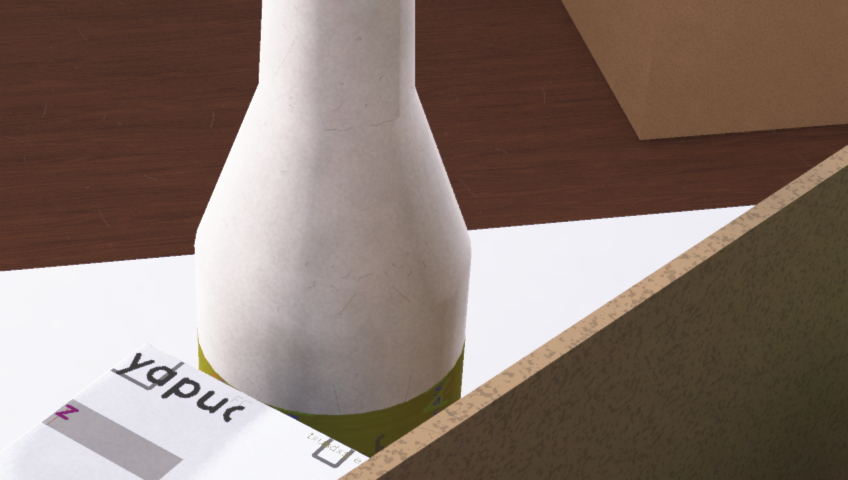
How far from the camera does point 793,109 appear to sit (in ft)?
6.00

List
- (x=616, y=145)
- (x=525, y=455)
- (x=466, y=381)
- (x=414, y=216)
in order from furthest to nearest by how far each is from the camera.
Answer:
(x=616, y=145) → (x=466, y=381) → (x=414, y=216) → (x=525, y=455)

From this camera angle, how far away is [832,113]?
6.041 ft

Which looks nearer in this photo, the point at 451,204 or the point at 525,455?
the point at 525,455

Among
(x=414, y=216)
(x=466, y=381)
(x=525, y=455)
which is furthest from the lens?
(x=466, y=381)

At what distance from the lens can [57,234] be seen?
5.376 ft

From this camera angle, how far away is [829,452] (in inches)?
17.03

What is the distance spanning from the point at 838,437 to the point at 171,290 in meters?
0.25

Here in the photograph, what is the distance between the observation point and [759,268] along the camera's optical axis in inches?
13.91

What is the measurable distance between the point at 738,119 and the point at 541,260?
1243mm

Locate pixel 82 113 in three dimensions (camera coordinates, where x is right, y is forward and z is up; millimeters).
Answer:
(-347, 1807, 129)

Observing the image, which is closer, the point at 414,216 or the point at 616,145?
the point at 414,216

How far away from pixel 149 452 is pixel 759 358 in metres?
0.13

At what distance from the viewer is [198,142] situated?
1774mm

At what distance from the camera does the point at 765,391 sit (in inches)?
15.15

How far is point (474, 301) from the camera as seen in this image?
0.60 meters

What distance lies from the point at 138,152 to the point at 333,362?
1.42 m

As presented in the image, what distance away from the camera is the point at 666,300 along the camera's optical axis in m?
0.33

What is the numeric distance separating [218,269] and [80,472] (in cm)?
5.5

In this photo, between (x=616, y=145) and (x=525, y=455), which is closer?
(x=525, y=455)

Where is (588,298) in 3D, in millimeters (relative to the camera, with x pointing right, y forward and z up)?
(56, 600, -20)

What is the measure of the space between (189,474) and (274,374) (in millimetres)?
41

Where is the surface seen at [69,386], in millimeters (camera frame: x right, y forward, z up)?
(-110, 552, -45)
